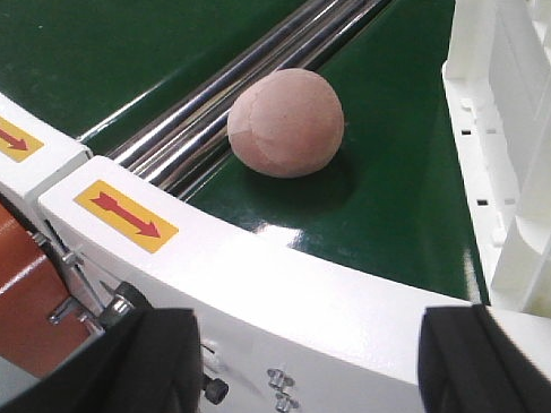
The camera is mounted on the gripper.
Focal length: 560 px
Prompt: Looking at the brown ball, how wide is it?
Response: 8.9cm.

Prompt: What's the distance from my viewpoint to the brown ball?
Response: 41.3cm.

